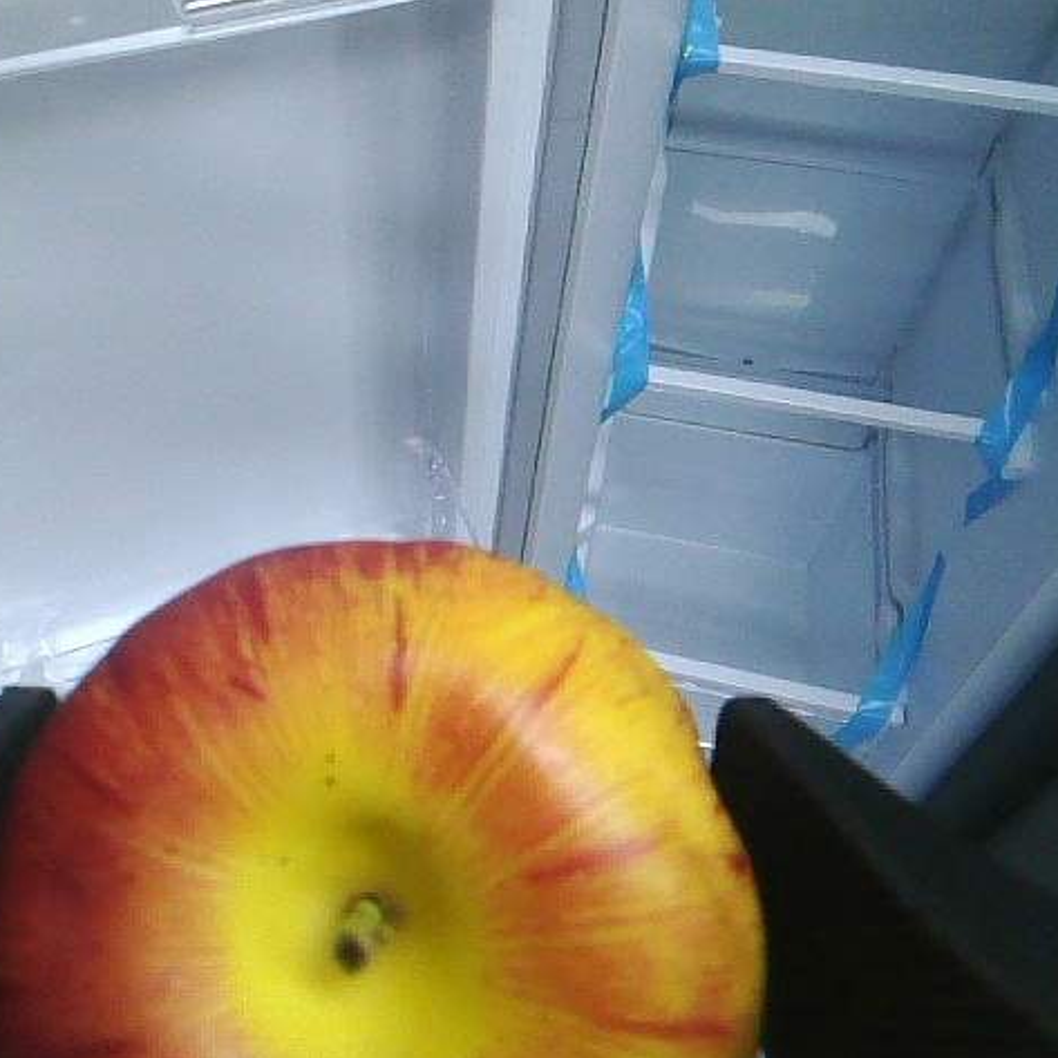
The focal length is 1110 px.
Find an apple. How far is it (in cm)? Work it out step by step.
Pixel: (374, 810)
Opposite edges: (10, 805), (721, 805)
Size in pixels = 721 - 10 = 711 px
True size ≈ 6.0 cm
Distance from the camera = focal length · true size / size in pixels = 1110 · 6.0 / 711 = 9.4 cm
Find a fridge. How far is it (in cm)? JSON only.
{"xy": [696, 307], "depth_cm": 117.9}
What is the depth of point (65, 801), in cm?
9.3
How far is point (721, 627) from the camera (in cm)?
126.1
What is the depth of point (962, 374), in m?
0.936
